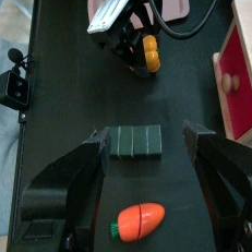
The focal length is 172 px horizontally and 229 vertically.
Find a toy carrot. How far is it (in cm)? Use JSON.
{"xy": [138, 220], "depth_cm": 24.1}
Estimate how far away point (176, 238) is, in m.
0.26
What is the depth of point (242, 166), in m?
0.08
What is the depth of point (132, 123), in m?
0.32
